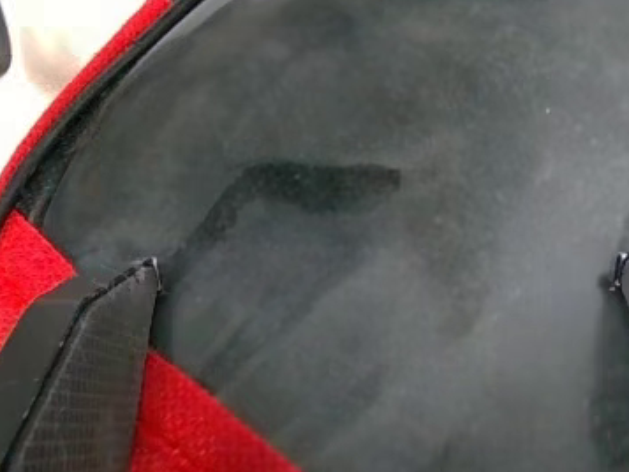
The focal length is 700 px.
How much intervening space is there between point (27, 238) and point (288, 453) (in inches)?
2.19

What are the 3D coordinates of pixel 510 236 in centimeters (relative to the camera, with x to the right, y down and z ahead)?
(3.0, 0.0, 10.8)

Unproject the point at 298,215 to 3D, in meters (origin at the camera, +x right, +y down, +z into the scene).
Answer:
(-0.003, -0.003, 0.112)

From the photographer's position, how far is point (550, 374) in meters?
0.099

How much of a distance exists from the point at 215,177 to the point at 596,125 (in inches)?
2.51

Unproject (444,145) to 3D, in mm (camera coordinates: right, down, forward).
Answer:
(22, -15, 115)

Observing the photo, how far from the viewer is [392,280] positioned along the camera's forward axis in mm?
106

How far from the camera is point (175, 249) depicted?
0.360 feet

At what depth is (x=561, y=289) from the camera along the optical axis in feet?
0.343

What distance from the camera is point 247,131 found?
0.119 m

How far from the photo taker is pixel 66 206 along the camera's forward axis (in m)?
0.112

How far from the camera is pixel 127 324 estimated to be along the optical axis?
9.3cm

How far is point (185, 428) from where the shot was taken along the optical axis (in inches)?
3.69

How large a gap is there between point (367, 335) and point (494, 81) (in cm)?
5.0

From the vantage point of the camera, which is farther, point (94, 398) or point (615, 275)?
point (615, 275)

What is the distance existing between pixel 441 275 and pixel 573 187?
0.027 m

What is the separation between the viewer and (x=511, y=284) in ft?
0.345

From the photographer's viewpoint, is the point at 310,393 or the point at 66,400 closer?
the point at 66,400

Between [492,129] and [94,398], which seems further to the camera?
[492,129]

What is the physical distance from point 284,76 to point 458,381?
60 mm

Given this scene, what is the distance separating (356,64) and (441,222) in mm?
34
